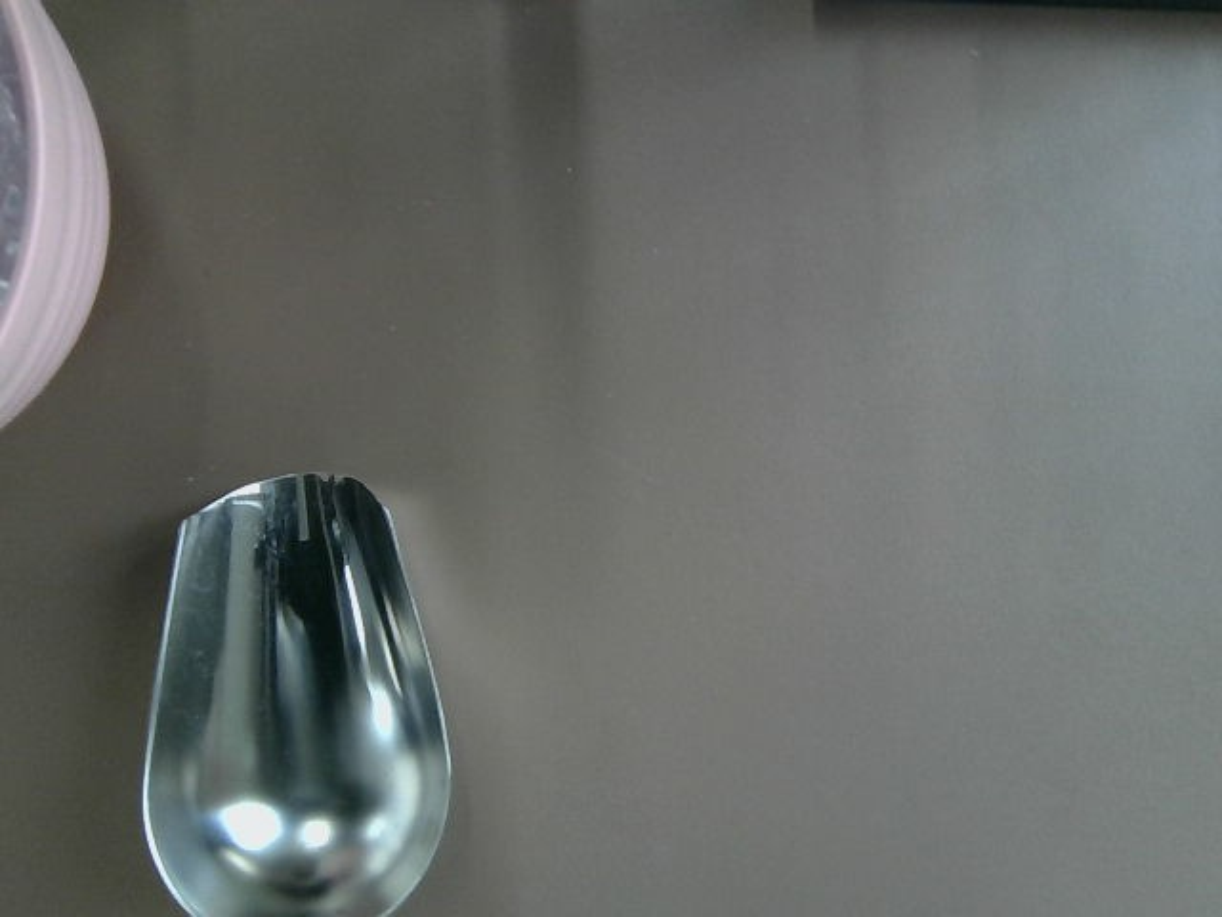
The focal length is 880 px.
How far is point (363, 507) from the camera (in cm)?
29.6
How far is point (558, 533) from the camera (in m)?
0.31
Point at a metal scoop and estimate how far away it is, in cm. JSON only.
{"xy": [298, 759], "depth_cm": 28.5}
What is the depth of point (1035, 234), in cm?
31.2
